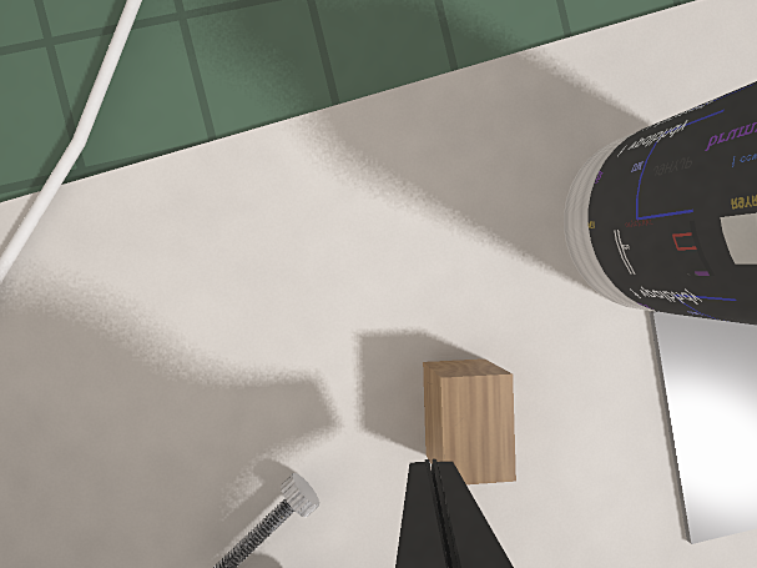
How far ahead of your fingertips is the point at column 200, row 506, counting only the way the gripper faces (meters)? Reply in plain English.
The forward offset of the point at column 200, row 506 from the gripper's fingertips along the approach axis is 0.015 meters.

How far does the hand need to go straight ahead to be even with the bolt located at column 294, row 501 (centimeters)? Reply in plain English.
The approach-axis offset between the TCP and the bolt located at column 294, row 501 is 0.9 centimeters.

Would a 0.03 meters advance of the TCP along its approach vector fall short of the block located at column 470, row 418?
no

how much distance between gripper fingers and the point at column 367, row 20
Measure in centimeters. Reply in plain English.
The point at column 367, row 20 lies roughly 13.6 centimeters from the fingertips.

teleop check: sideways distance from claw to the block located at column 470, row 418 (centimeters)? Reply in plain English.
Compared with the fingertips, the block located at column 470, row 418 sits off to the side by 1.3 centimeters to the right.

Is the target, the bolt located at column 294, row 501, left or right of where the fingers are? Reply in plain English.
The bolt located at column 294, row 501 lies to the gripper's left.

